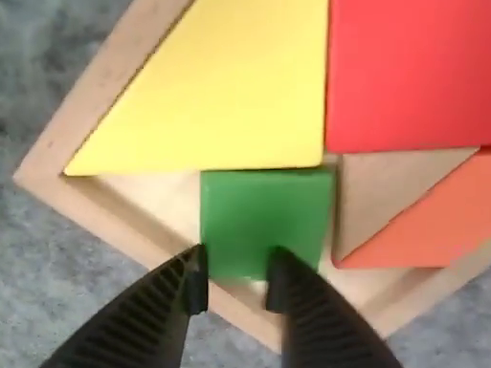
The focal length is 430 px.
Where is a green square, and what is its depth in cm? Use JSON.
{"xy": [264, 214], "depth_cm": 11.9}
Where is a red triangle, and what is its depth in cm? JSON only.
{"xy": [417, 57], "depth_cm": 10.1}
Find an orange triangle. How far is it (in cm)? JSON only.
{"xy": [446, 221], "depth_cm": 12.1}
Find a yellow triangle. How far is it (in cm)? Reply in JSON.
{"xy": [235, 87], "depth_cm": 10.6}
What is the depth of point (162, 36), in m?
0.103
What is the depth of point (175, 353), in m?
0.097
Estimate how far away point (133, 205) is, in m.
0.126
